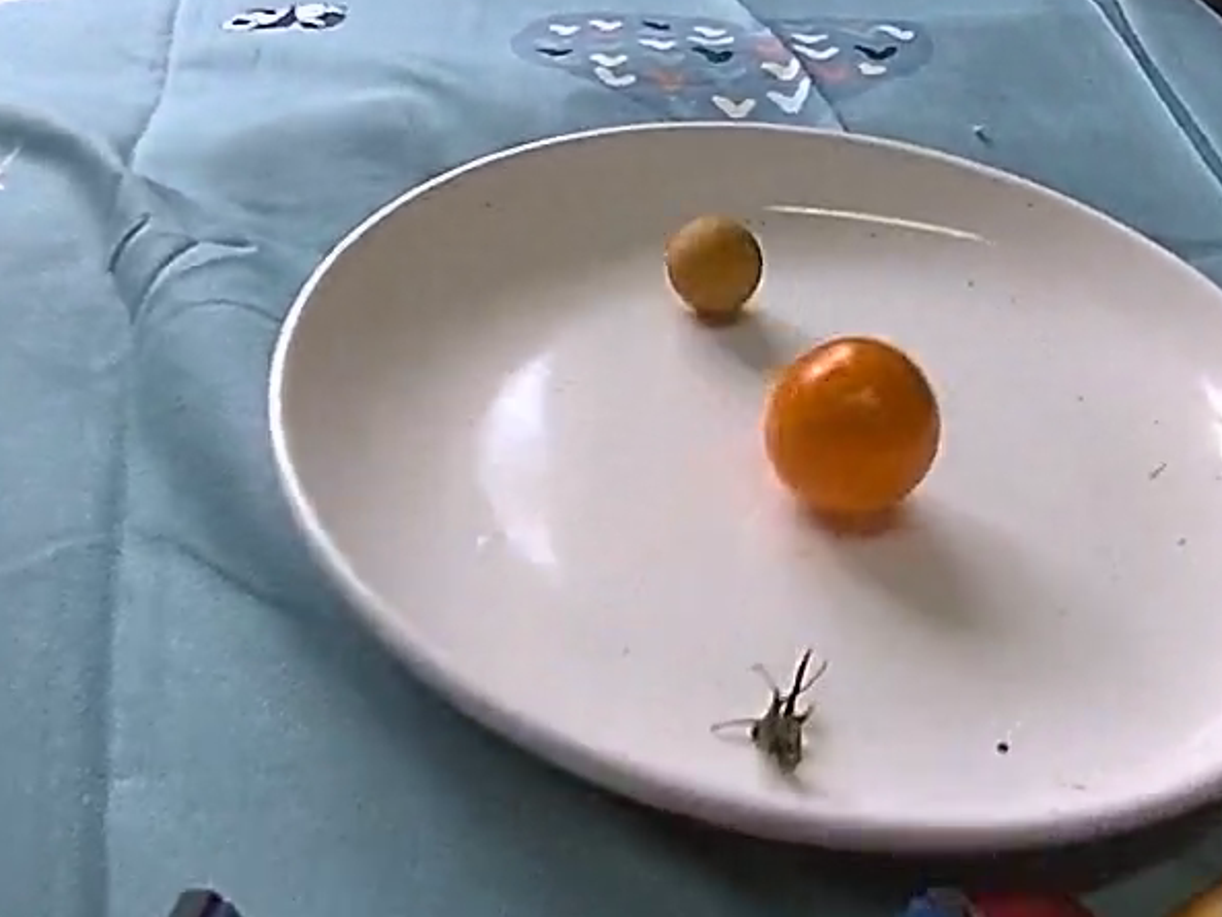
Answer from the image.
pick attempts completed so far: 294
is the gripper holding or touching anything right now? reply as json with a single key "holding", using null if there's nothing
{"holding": null}
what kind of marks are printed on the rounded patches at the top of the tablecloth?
small v-shaped chevrons in mixed colours
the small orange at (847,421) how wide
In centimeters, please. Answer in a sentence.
The real width of the small orange at (847,421) is roughly 4.0 cm.
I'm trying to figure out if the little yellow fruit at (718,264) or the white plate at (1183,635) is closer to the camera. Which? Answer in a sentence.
Of the little yellow fruit at (718,264) and the white plate at (1183,635), the lower depth value goes to the white plate.
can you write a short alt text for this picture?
two round orange-yellow objects and a small dry stem-like bit on a white plate, set on a blue-green tablecloth.
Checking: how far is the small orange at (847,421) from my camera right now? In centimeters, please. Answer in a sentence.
From where the picture was taken, the small orange at (847,421) is about 26.4 cm away.
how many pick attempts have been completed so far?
294 pick attempts have been completed so far.
